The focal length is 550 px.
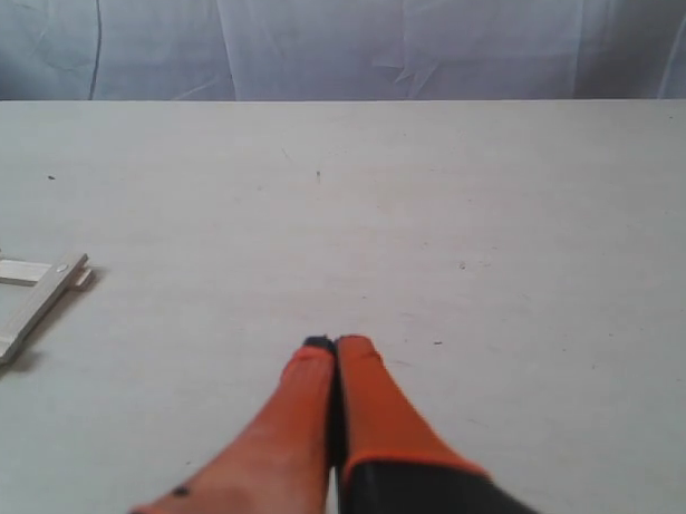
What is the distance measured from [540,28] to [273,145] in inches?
14.95

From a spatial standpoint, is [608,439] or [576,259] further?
[576,259]

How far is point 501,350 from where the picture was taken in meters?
0.349

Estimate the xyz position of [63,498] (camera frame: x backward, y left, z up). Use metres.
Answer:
(-0.287, 0.142, -0.122)

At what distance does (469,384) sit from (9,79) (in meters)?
0.837

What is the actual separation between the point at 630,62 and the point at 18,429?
0.751m

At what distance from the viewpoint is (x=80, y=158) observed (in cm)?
56.7

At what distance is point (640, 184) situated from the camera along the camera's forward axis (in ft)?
1.600

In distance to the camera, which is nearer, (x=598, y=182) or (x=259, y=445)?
(x=259, y=445)

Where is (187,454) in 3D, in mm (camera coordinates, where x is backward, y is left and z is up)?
(-304, 84, -106)

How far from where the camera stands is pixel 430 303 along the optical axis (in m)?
0.383

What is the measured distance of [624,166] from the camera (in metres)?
0.512

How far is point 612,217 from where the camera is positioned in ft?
1.481

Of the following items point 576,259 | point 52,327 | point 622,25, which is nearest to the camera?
point 52,327

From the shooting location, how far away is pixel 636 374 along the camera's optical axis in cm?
33.2

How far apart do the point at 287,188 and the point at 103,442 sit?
26.8 cm

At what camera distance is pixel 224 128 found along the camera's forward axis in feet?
2.002

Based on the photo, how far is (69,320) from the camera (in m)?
0.384

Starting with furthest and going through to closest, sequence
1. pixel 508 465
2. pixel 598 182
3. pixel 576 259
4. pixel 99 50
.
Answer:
pixel 99 50 > pixel 598 182 > pixel 576 259 > pixel 508 465

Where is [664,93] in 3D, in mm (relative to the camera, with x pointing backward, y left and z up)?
(-715, -418, 214)

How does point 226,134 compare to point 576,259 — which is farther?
point 226,134

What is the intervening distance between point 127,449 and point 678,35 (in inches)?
29.27

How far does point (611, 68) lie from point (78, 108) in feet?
2.204
